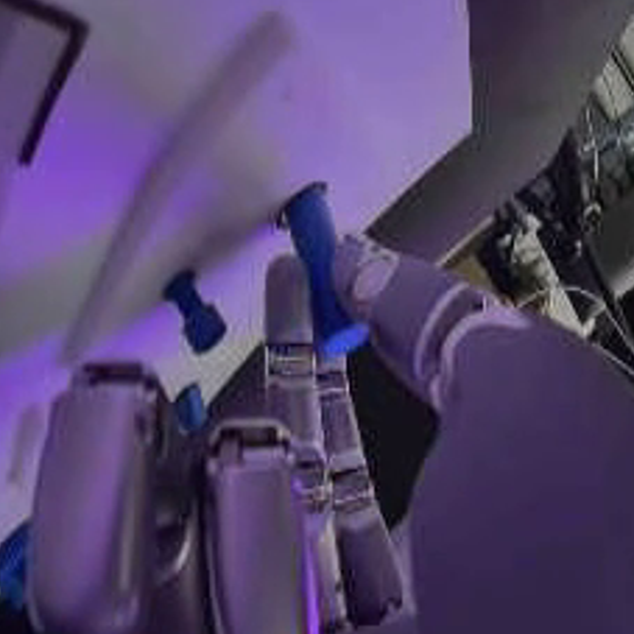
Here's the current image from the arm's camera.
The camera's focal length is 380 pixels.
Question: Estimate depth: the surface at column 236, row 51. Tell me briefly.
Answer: The surface at column 236, row 51 sits about 80 mm away.

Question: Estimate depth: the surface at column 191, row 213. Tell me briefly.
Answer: The surface at column 191, row 213 sits about 107 mm away.

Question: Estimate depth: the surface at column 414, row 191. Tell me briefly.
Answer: The surface at column 414, row 191 sits about 244 mm away.

